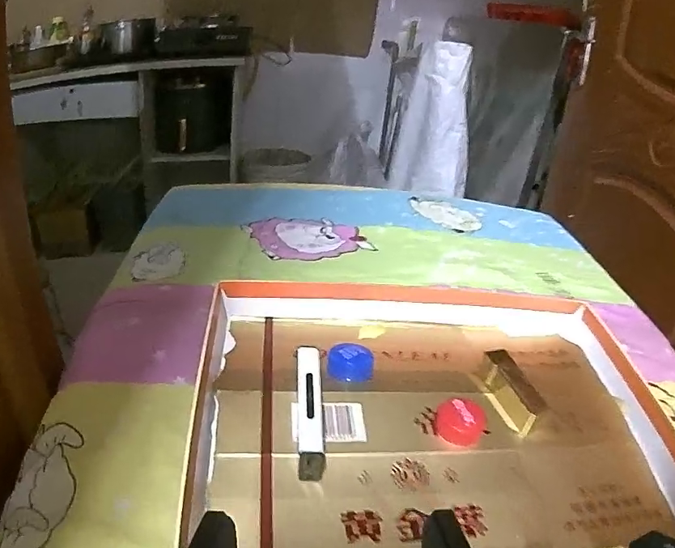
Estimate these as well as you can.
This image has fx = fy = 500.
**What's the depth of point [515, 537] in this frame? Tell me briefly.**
Point [515, 537] has a depth from the camera of 8.6 in.

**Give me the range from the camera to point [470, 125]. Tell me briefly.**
Along the camera's viewing axis, point [470, 125] is 69.9 in out.

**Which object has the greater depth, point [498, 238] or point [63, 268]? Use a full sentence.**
In terms of distance to the camera, between point [498, 238] and point [63, 268] the larger belongs to point [63, 268].

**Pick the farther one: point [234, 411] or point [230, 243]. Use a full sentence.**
Of point [234, 411] and point [230, 243], the more remote from the camera is point [230, 243].

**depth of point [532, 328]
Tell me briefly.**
The image puts point [532, 328] at a depth of 15.2 in.

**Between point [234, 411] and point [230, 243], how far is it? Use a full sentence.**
The actual distance between point [230, 243] and point [234, 411] is close to 9.5 in.

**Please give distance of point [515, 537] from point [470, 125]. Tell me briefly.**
The Euclidean distance from point [515, 537] to point [470, 125] measures 69.1 in.

